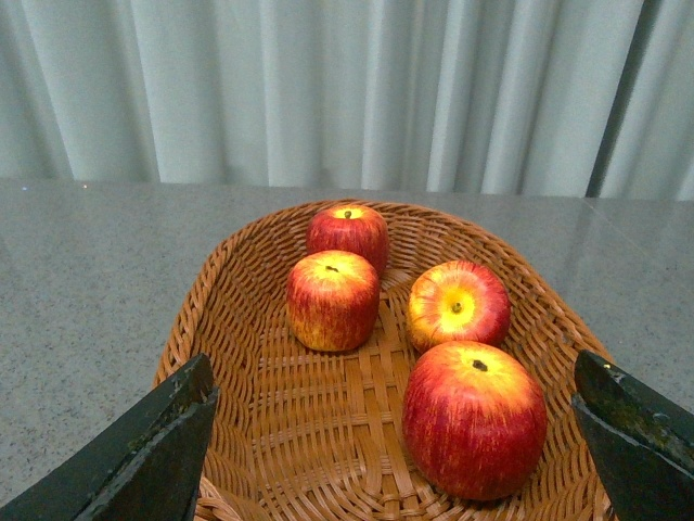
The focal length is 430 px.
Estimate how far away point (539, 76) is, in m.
0.587
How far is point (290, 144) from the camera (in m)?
0.631
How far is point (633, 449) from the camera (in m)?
0.078
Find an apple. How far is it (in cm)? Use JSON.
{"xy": [473, 407], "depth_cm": 19.0}
